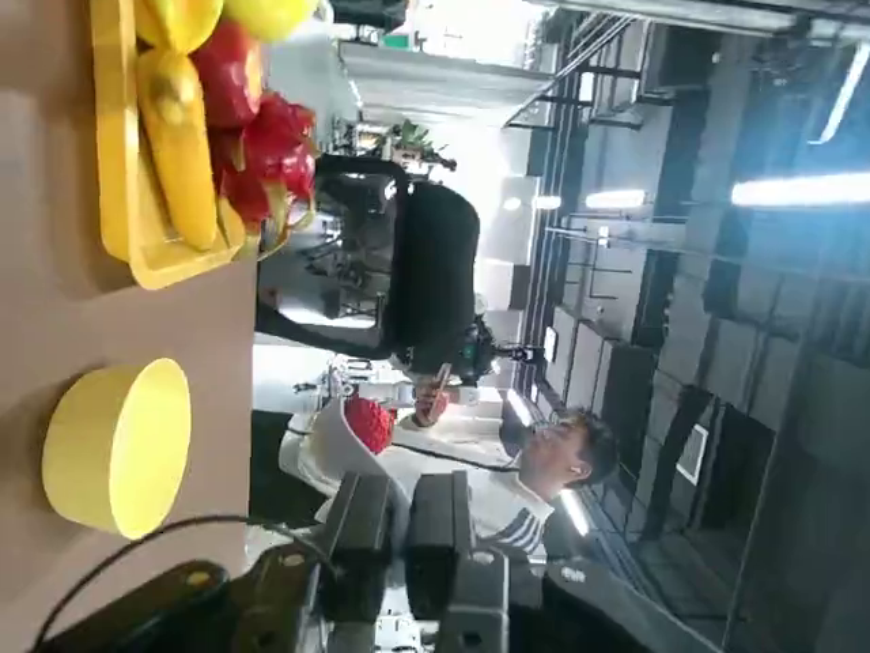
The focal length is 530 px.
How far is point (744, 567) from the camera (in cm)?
347.5
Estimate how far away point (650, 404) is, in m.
4.909
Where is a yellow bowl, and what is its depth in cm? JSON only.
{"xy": [133, 452], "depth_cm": 37.8}
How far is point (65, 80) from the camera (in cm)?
30.1
